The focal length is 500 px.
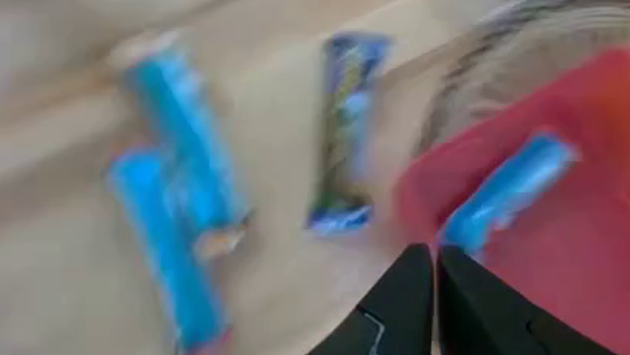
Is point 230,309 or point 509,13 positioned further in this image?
point 509,13

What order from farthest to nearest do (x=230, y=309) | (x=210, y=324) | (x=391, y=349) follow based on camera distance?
(x=230, y=309) → (x=210, y=324) → (x=391, y=349)

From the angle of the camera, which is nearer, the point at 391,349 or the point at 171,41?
the point at 391,349

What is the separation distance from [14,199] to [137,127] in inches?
3.02

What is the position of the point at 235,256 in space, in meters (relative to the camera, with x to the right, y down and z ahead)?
(-0.048, 0.049, 0.324)

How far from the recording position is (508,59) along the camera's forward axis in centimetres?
36.3

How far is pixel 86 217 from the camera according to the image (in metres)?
0.316

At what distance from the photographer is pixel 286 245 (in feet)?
1.077

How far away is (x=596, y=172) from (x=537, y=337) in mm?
353

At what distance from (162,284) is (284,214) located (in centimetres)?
8.4

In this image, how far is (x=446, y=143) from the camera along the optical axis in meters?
0.344

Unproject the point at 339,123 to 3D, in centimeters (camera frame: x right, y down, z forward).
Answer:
(1.6, -3.4, 32.1)

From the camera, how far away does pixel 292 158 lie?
0.336 metres

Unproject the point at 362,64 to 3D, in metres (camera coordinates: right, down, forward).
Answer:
(0.031, -0.073, 0.325)

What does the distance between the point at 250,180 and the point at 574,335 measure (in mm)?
279

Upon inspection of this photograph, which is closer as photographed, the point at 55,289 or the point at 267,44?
the point at 55,289

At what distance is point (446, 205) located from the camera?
340 mm

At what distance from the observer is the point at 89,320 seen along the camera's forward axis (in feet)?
1.013

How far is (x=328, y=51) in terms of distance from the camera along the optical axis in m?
0.348

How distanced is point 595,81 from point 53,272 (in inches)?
14.48

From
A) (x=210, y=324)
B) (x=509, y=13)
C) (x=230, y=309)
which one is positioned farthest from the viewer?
(x=509, y=13)

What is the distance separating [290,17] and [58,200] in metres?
0.183

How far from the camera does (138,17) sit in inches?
13.19
